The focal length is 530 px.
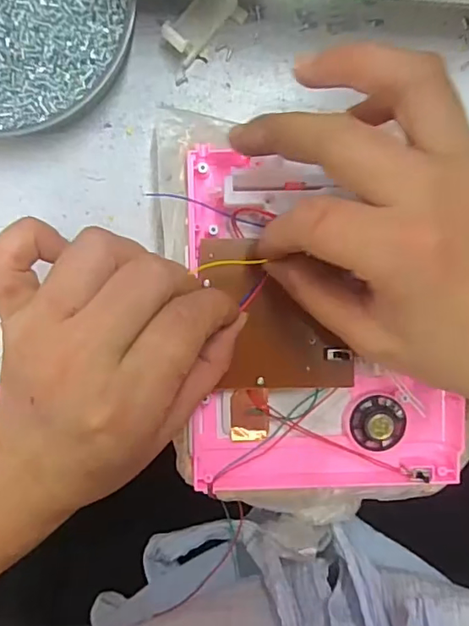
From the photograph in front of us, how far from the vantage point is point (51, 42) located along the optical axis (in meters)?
0.261

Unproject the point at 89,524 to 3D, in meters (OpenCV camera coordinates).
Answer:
(-0.110, 0.160, 0.402)

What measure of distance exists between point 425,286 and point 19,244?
142mm

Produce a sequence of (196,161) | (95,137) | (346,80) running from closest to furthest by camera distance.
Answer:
(346,80), (196,161), (95,137)

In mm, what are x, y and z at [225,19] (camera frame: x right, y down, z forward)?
(-5, -151, 278)

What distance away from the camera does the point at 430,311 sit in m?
0.175

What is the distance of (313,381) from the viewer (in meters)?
0.259

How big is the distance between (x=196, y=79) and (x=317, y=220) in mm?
138

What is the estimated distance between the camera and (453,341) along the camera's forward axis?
181mm

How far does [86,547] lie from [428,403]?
0.275m

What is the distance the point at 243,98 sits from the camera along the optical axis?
28.5 cm

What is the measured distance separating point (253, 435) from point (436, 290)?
13.4 centimetres

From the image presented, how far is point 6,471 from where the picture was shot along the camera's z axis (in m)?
0.216

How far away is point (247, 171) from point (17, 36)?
0.134 metres

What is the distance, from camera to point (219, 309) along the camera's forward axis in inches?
8.22

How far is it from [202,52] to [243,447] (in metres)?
0.205

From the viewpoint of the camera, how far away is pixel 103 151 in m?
0.285

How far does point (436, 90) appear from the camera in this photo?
18.0cm

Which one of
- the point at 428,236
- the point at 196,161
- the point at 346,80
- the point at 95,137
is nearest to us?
the point at 428,236

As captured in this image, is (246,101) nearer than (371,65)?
No

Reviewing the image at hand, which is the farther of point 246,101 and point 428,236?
point 246,101

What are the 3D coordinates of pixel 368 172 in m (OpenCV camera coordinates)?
(0.045, -0.047, 0.181)

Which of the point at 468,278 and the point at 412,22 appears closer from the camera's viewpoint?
the point at 468,278
